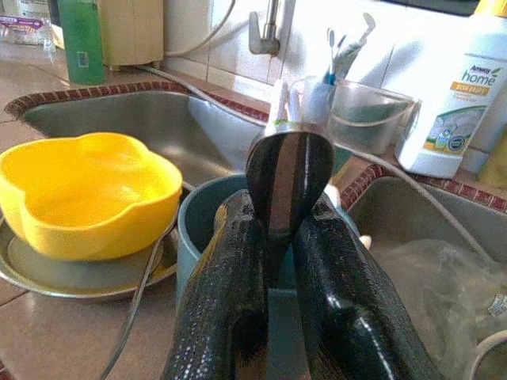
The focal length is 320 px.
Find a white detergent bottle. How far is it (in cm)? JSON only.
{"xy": [430, 150], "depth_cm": 42.8}
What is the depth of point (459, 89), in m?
0.39
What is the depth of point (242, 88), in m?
0.69
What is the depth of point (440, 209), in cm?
42.9
